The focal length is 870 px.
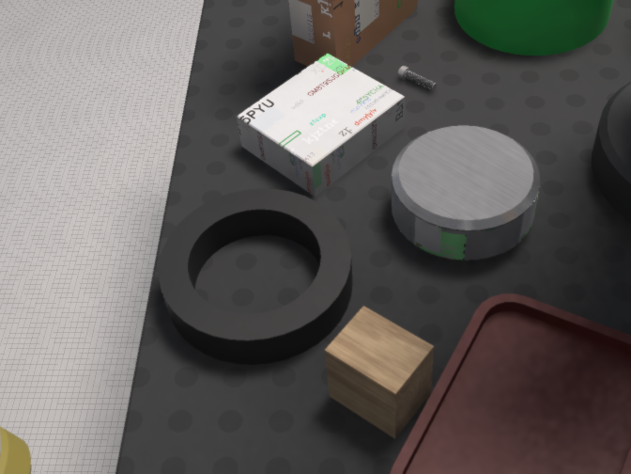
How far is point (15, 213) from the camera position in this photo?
59.61 inches

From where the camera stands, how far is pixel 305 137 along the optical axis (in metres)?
0.548

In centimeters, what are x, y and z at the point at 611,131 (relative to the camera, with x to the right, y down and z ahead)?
(17.5, -6.3, 52.4)

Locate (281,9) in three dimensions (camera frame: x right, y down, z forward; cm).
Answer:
(-2.7, -17.9, 68.7)

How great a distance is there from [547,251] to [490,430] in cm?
12.5

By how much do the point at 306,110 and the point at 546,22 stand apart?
0.182 metres

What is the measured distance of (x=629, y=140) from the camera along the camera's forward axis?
0.518 m

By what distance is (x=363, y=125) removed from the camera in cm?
55.1

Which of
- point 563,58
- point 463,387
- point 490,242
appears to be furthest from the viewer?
point 563,58

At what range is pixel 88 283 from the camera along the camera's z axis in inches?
55.10

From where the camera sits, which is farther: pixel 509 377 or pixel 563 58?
pixel 563 58

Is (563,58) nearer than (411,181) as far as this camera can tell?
No

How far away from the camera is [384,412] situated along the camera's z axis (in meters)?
0.429

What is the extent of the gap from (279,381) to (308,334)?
0.097ft

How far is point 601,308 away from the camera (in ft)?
1.589

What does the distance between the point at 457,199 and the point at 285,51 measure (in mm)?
221

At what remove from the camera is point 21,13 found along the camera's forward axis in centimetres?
191.3
